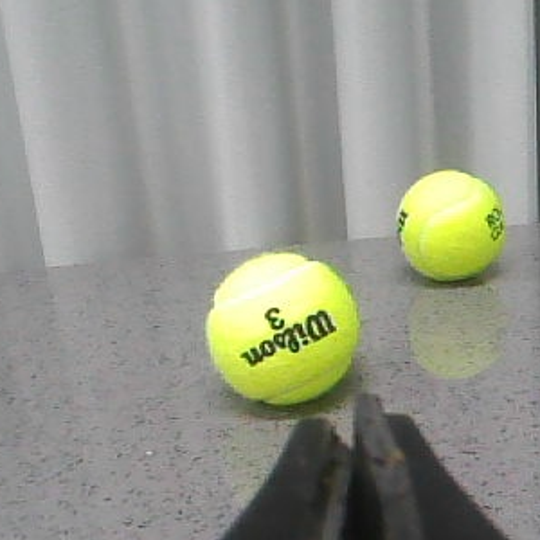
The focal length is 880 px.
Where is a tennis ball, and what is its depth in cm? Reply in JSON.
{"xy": [285, 317], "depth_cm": 36.3}
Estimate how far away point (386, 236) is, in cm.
65.6
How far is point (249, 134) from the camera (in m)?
0.628
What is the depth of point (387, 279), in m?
0.555
